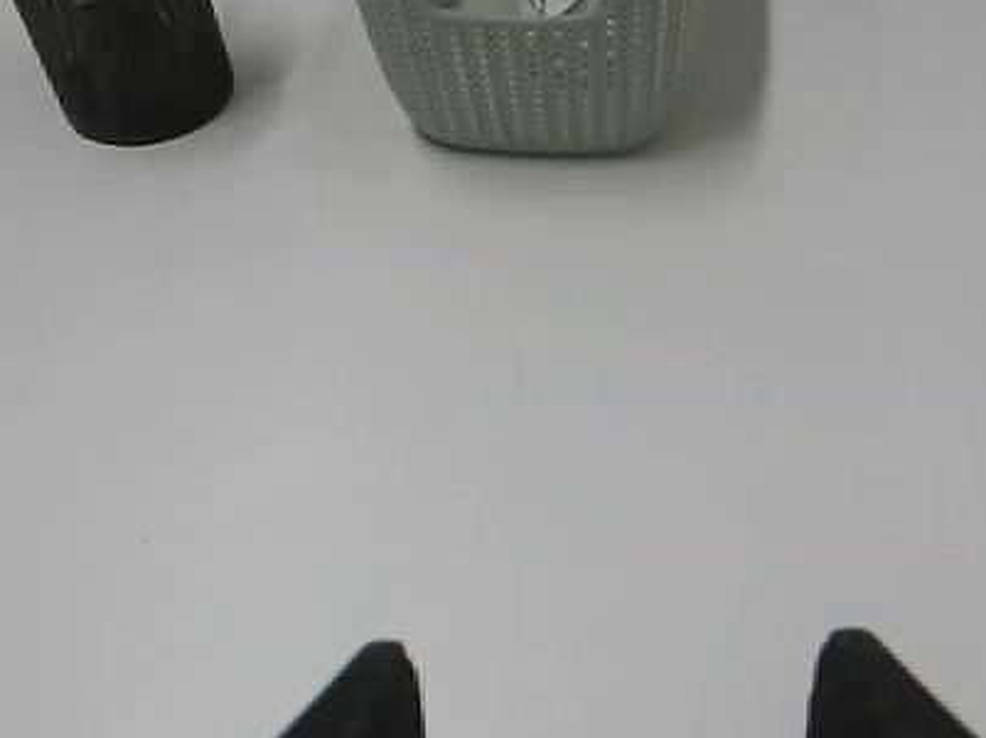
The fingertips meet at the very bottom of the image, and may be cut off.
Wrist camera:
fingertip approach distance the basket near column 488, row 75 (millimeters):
414
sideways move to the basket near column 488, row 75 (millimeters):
left by 46
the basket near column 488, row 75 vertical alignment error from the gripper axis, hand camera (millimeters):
up by 19
